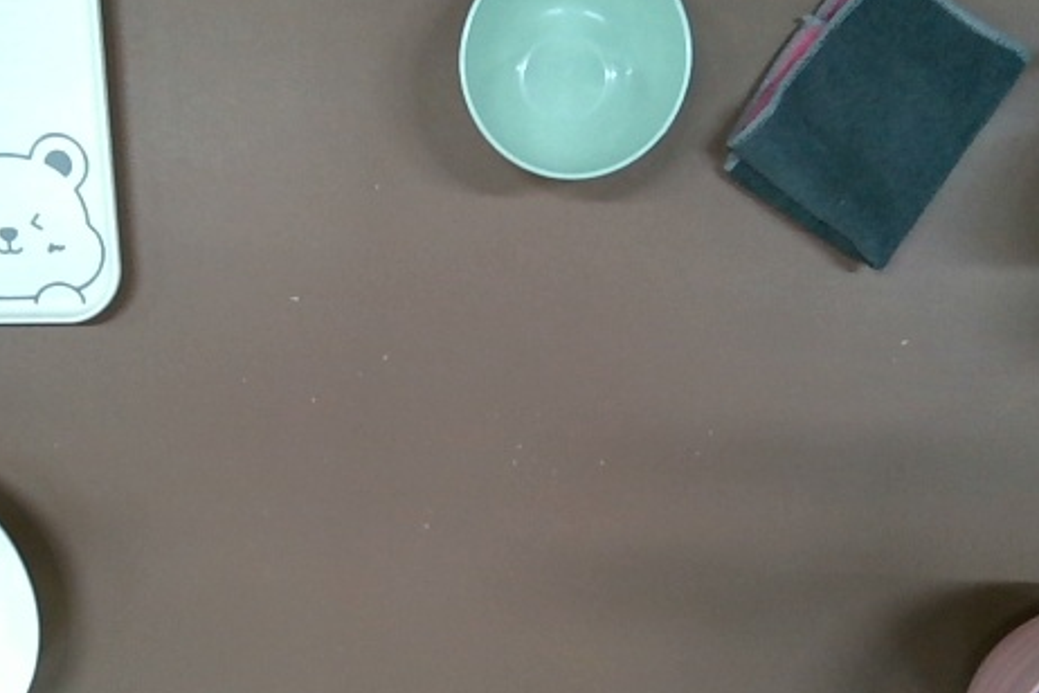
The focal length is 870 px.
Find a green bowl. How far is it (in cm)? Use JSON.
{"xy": [579, 32], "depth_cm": 48.4}
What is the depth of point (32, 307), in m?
0.53
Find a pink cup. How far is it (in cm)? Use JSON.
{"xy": [1028, 658], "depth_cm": 49.6}
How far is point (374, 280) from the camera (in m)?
0.53
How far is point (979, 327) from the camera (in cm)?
52.4
